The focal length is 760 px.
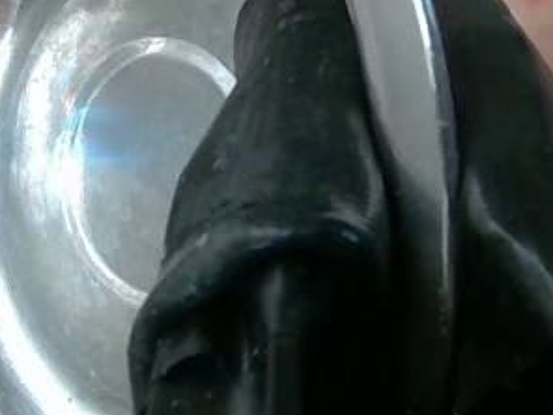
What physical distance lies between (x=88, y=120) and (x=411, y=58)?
3.50 inches

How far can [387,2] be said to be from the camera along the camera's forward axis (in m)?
0.057

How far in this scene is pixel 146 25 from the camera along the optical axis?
12.6cm

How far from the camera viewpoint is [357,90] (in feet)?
0.198

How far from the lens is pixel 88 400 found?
0.459 ft

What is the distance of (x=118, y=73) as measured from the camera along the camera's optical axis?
5.13 inches

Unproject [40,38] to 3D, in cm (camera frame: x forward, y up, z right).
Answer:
(13.9, 3.1, -4.3)

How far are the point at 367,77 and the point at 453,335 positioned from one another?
0.022 metres

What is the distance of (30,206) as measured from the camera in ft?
0.473

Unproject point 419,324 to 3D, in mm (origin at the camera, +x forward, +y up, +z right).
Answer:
(61, -9, 11)

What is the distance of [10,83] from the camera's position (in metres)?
0.143

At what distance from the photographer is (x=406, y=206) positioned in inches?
2.33

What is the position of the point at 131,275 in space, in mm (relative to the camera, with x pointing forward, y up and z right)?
(133, -11, -24)

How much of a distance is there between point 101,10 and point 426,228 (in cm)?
9.0

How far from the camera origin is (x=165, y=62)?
124mm
